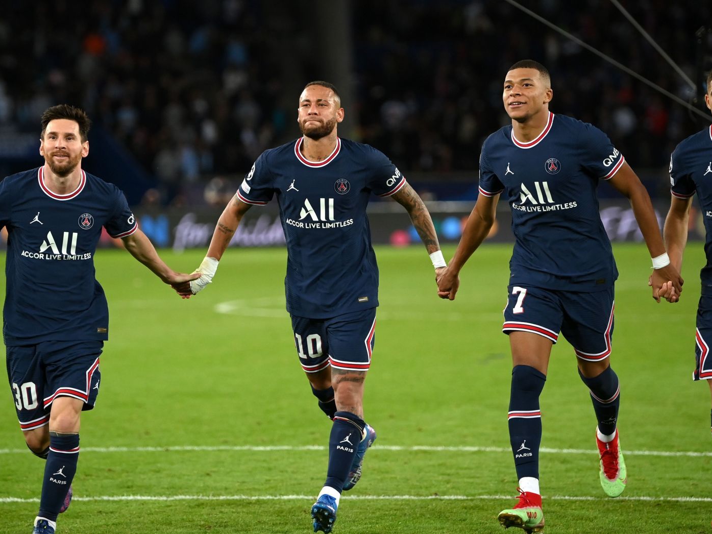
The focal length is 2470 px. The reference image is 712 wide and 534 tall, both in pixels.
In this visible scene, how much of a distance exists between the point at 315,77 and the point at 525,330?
5556 cm

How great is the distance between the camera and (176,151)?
64.8m

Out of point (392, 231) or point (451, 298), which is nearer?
point (451, 298)

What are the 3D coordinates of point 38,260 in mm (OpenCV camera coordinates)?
(-1692, -34, 13180)

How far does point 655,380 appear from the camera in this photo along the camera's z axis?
76.9 ft

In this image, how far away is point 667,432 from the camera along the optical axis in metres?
18.5

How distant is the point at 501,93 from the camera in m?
65.4

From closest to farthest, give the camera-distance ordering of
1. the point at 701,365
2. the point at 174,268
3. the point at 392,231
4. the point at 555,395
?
the point at 701,365, the point at 555,395, the point at 174,268, the point at 392,231

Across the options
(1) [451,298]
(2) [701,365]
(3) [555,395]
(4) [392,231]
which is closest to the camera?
(2) [701,365]

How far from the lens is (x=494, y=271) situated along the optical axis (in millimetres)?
46489

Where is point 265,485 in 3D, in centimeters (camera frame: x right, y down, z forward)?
(-56, 135, 1527)

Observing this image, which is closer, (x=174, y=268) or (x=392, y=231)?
(x=174, y=268)

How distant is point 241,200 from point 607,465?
268cm

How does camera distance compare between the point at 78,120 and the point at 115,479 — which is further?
the point at 115,479

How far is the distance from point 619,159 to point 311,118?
1.77m

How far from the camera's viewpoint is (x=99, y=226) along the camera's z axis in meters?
13.4

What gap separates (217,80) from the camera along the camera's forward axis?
70533mm

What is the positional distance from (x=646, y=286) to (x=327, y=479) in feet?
91.3

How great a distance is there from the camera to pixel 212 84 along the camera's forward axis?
229ft

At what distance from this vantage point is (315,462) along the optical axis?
54.9 feet

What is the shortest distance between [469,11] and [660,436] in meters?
53.5

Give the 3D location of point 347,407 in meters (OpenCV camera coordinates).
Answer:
(-0.04, 0.76, 13.44)

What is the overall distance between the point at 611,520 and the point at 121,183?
168 ft
